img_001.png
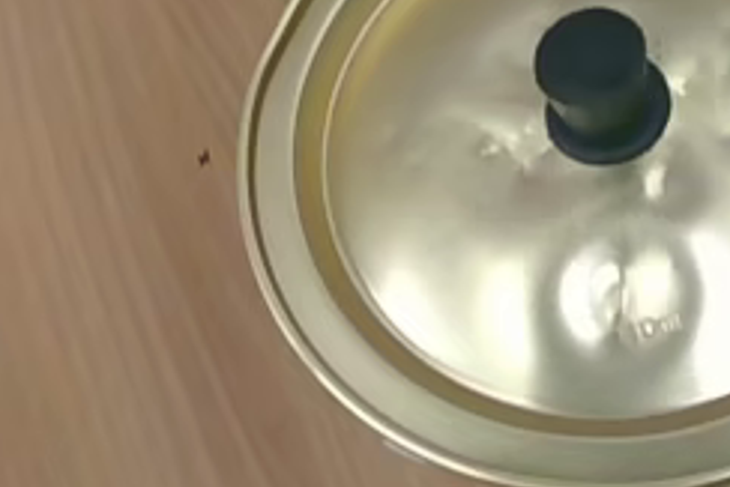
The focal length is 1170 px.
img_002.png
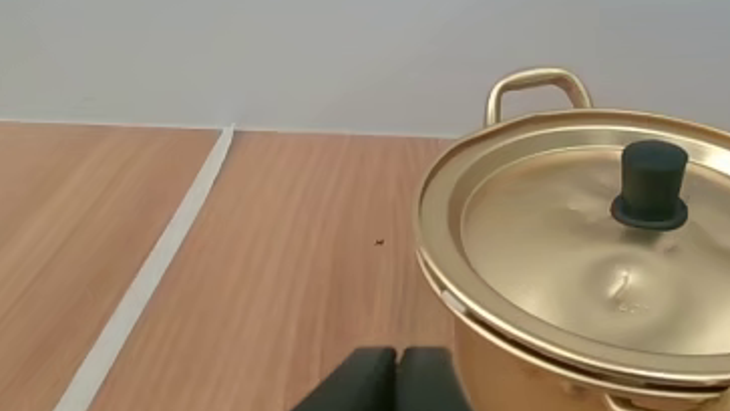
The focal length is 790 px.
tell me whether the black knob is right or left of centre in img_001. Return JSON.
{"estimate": "right"}
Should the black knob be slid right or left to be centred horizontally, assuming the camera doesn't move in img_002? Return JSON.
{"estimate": "left"}
